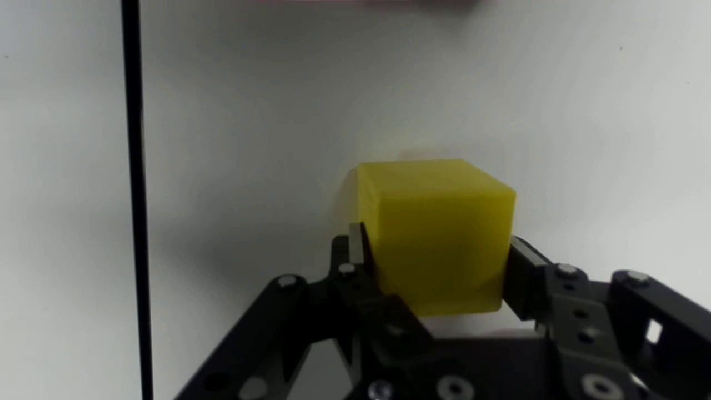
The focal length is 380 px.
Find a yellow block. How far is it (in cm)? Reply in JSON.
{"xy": [435, 206], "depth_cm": 13.4}
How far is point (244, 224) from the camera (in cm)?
18.6
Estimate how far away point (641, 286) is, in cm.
11.3
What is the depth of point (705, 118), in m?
0.198
